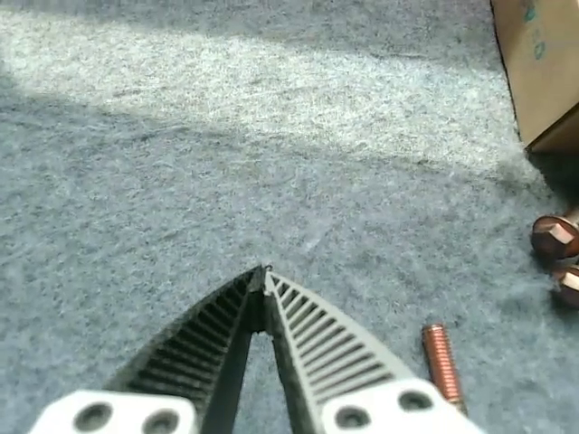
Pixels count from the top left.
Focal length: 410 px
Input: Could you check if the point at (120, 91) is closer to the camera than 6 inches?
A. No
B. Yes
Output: A
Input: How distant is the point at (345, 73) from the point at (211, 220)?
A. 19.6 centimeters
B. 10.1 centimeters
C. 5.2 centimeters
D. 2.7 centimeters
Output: B
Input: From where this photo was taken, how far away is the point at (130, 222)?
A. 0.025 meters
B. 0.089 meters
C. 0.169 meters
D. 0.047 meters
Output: C
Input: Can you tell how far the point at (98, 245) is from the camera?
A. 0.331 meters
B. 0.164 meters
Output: B
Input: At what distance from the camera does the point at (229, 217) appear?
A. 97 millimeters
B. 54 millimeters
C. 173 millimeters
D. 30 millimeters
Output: C
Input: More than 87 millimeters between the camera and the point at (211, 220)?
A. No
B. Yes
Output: B
